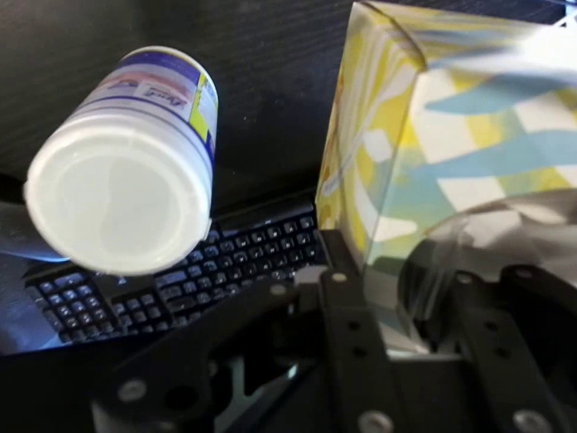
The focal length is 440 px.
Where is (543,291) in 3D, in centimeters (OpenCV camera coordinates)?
(6.7, 2.0, 11.9)

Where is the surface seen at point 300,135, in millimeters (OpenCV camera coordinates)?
(13, -89, 481)

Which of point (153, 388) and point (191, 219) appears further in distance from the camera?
point (191, 219)

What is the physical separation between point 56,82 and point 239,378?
0.42 metres

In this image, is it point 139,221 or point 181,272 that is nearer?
point 139,221

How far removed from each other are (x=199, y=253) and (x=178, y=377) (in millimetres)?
430

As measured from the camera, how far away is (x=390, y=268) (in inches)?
5.14

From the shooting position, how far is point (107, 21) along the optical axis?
0.40m

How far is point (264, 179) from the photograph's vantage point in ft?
1.65

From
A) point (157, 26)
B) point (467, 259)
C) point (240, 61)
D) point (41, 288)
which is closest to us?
point (467, 259)

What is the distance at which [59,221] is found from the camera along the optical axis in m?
0.26

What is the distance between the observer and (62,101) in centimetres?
43.0

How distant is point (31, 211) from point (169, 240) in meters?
0.08

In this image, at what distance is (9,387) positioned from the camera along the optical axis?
1.437 feet

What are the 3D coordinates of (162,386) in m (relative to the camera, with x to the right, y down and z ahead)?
(-0.024, 0.033, 0.083)

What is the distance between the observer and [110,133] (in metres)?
0.24

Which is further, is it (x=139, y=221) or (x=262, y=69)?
(x=262, y=69)

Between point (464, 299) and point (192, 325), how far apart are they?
7.0 cm

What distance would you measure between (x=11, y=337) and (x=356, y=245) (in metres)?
0.61

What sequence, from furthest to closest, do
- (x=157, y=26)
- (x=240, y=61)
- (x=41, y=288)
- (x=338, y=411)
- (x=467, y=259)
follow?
(x=41, y=288), (x=240, y=61), (x=157, y=26), (x=467, y=259), (x=338, y=411)

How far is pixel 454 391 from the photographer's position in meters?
0.09

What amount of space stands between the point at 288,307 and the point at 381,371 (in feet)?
0.12

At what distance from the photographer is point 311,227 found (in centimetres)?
50.9
